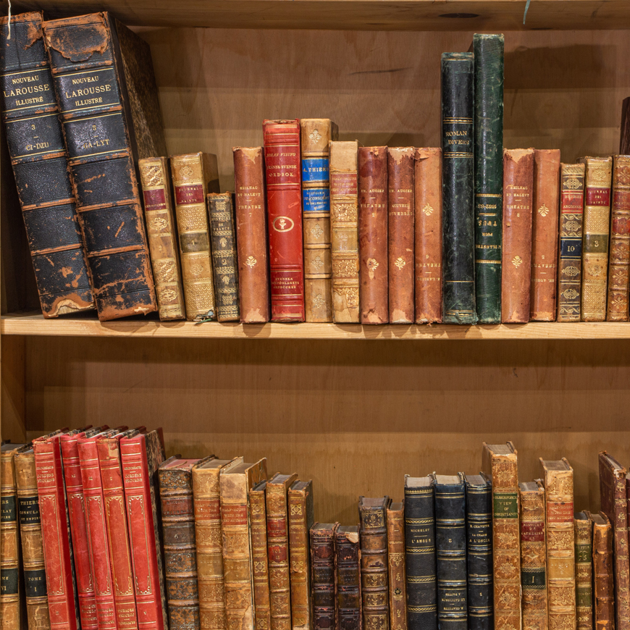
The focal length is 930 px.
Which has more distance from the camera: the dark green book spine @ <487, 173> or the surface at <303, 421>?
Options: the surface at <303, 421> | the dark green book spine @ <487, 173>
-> the surface at <303, 421>
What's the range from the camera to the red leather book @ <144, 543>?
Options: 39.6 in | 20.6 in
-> 39.6 in
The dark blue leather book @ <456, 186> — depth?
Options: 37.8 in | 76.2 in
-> 37.8 in
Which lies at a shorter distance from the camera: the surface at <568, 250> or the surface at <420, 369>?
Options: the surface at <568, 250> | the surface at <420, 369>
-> the surface at <568, 250>
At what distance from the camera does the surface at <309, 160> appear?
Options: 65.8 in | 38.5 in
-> 38.5 in
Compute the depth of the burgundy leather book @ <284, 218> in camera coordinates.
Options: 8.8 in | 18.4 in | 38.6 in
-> 38.6 in
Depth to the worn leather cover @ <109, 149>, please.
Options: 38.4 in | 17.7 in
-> 38.4 in
